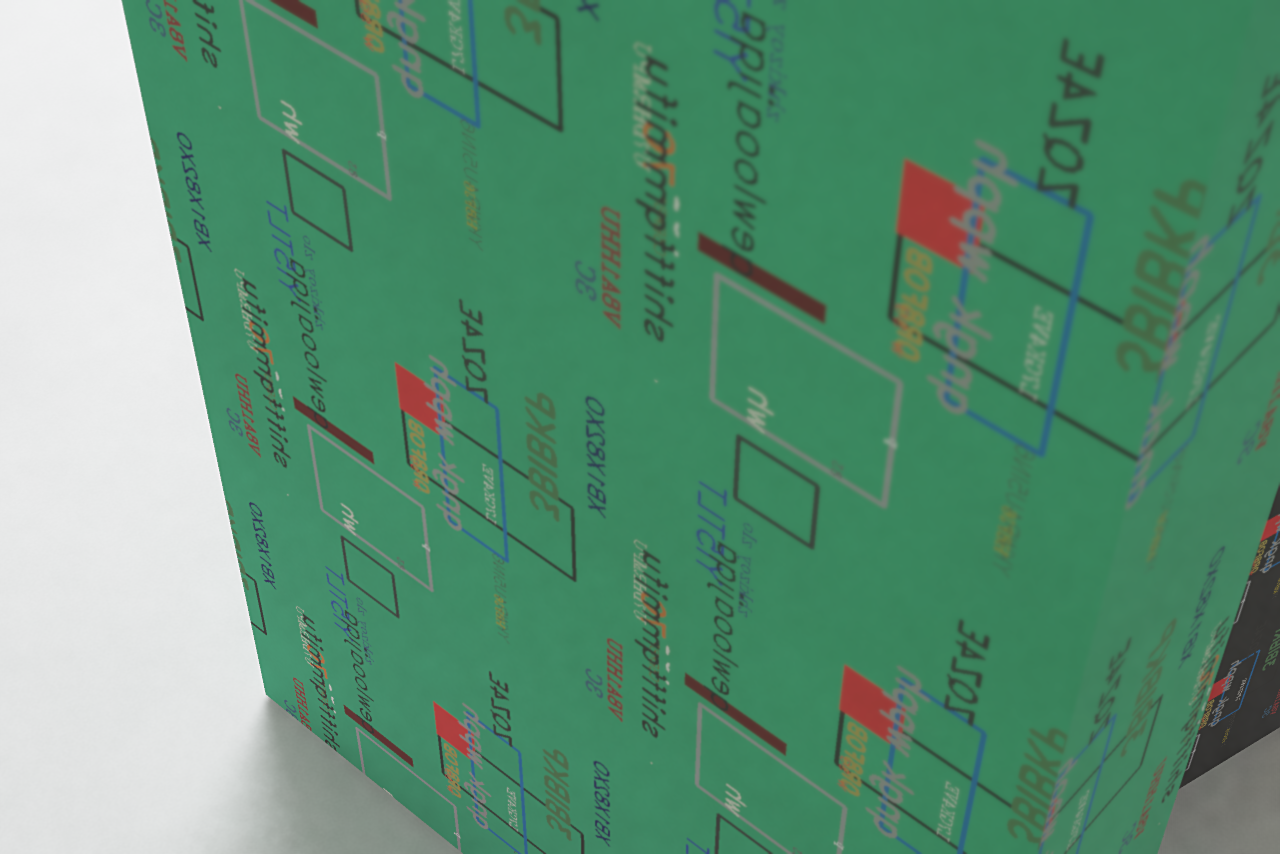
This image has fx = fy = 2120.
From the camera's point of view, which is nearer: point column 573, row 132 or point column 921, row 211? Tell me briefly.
Looks like point column 921, row 211.
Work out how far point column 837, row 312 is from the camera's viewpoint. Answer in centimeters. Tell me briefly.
Depth: 26.9 cm.
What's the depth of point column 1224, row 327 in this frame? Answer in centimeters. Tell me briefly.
Maybe 24.6 cm.
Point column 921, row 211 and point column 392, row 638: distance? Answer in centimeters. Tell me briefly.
~20.5 cm
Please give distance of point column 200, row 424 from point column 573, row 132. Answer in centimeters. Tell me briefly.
roughly 28.9 cm
